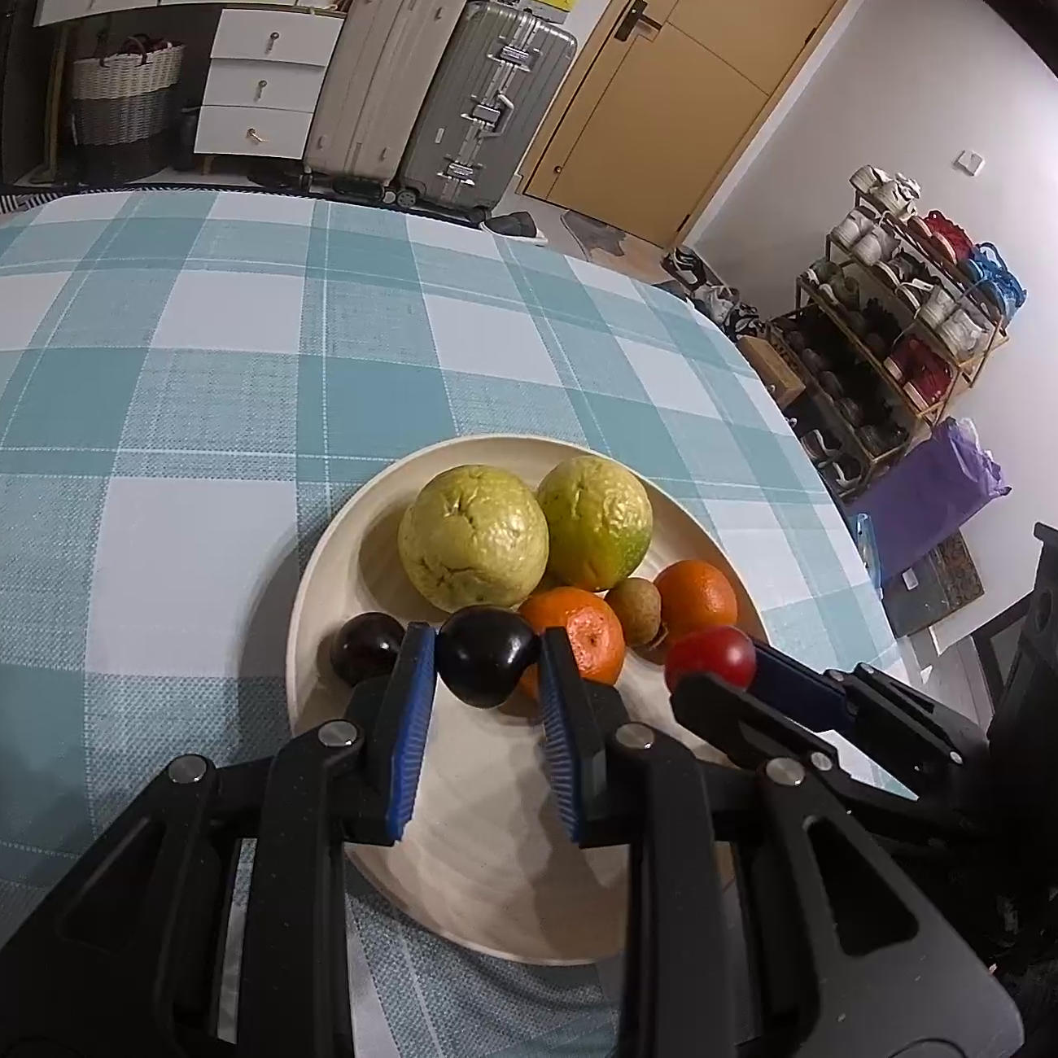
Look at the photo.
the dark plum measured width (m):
0.023
